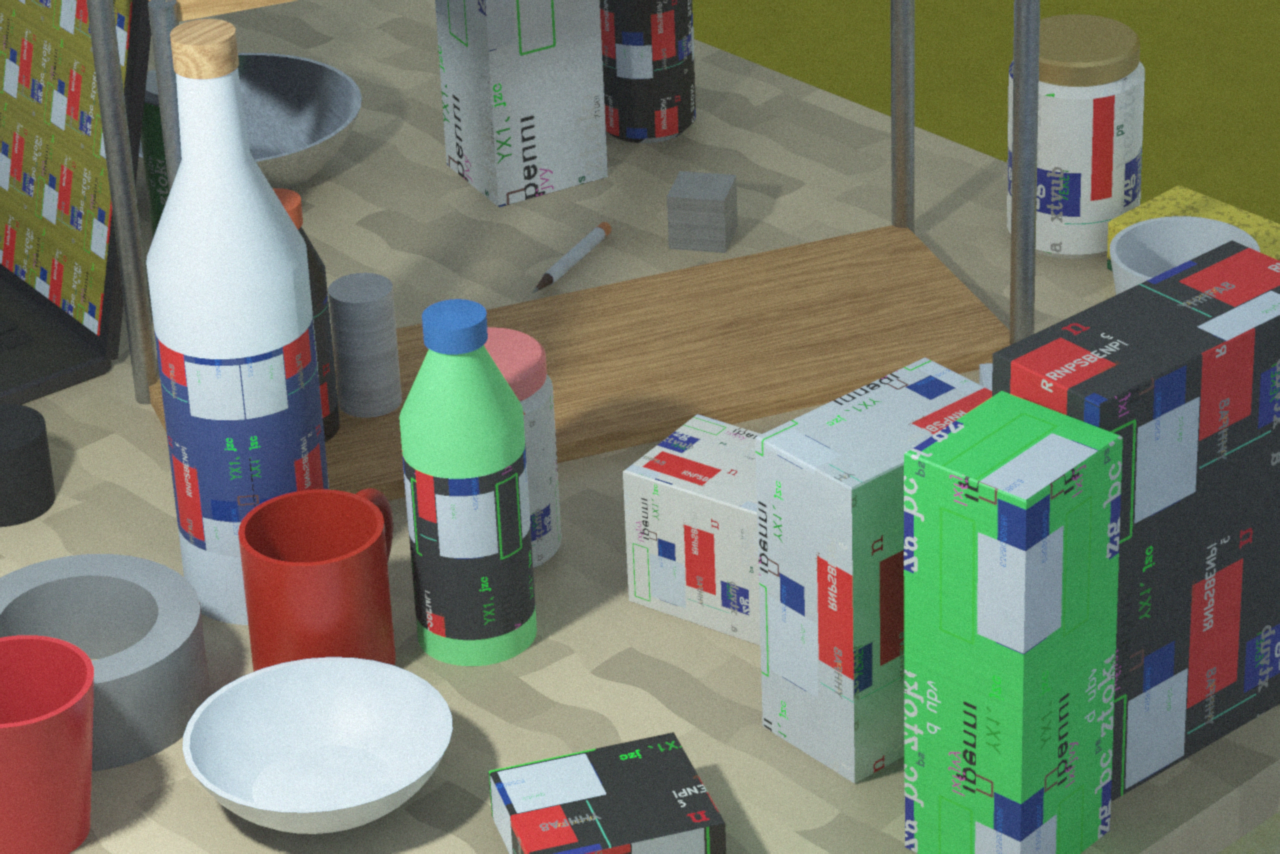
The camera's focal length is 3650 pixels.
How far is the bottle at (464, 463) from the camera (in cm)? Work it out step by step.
Real size ≈ 18.3 cm
Edges: (453, 299), (479, 665)
Apparent size = √((479 − 453)² + (665 − 299)²) = 367 px
Distance = focal length × real size / apparent size = 3650 × 18.3 / 367 = 182.0 cm
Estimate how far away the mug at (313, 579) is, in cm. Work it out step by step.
Real size ≈ 6.8 cm
Edges: (243, 582), (388, 576)
Apparent size = √((388 − 243)² + (582 − 576)²) = 145 px
Distance = focal length × real size / apparent size = 3650 × 6.8 / 145 = 171.2 cm
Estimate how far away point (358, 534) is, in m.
1.760
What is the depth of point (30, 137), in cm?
205.7
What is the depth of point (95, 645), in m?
1.775
